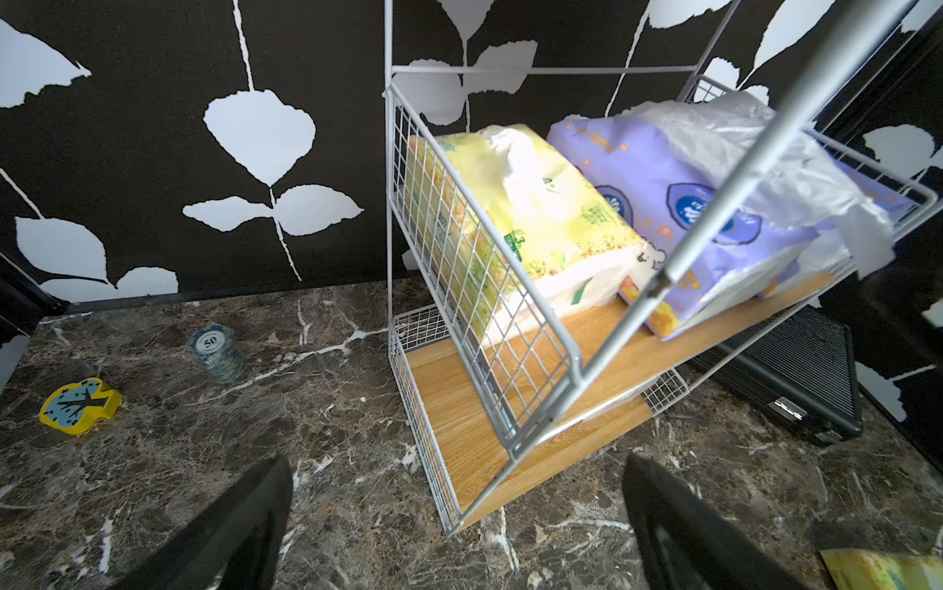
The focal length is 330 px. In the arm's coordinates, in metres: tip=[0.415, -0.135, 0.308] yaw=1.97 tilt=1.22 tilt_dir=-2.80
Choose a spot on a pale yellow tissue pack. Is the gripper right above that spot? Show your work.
Pale yellow tissue pack: at (571, 240)
Where the gripper would land: (413, 572)
Error right in the picture ≈ 0.053 m
Error up in the picture ≈ 0.099 m
Picture right, in the arm's axes = (cos(yaw), sin(yaw)) = (cos(1.97), sin(1.97)) = (-0.389, 0.921)
Picture up, in the arm's axes = (-sin(yaw), cos(yaw)) = (-0.921, -0.389)
Move = error right × picture right + error up × picture up = 0.053 × (-0.389, 0.921) + 0.099 × (-0.921, -0.389) = (-0.112, 0.010) m
Target = tip + move = (0.415, -0.135) + (-0.112, 0.010) = (0.303, -0.125) m
Distance to move = √((-0.112)² + 0.010²) = 0.112 m
Lined up (within 0.02 m)? 0.112 ≥ 0.02, so no
